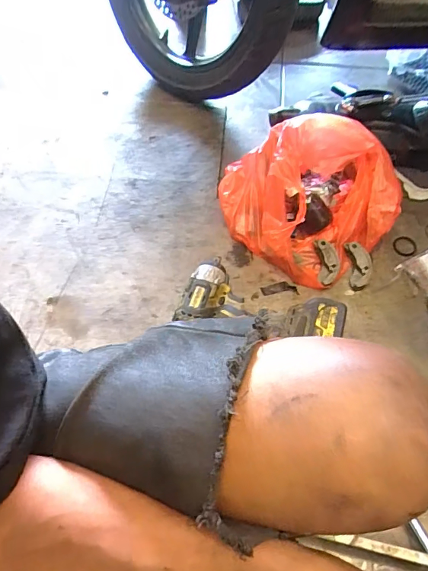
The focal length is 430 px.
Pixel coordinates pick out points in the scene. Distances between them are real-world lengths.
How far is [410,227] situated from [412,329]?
224 millimetres

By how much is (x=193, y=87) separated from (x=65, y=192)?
37.2cm

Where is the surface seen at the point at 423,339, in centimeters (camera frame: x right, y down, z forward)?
(35.1, 9.0, 71.9)

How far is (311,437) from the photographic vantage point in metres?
0.23

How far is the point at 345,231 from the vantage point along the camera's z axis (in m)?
0.80

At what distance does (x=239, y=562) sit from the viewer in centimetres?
25.3

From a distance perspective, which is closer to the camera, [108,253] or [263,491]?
[263,491]

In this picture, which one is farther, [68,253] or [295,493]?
[68,253]

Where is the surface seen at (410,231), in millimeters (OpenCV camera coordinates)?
(381, -106, 836)

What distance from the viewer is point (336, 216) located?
2.692 feet

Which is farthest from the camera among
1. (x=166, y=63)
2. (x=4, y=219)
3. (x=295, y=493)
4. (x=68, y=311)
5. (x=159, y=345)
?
(x=166, y=63)

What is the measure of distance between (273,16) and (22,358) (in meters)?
0.76

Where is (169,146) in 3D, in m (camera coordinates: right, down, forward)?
(-0.098, -0.304, 0.943)

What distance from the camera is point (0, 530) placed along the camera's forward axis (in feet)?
0.83

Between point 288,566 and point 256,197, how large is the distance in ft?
2.15

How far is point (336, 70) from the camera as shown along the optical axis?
3.561 ft

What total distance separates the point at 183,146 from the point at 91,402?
75.9cm

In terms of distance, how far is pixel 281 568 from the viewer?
0.25 m

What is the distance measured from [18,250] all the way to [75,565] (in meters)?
0.67

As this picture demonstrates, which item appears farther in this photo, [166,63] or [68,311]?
[166,63]

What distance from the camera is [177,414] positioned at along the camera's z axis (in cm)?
25.8

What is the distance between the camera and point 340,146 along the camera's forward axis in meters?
0.81

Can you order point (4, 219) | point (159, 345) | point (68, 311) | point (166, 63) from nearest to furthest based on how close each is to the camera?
1. point (159, 345)
2. point (68, 311)
3. point (4, 219)
4. point (166, 63)
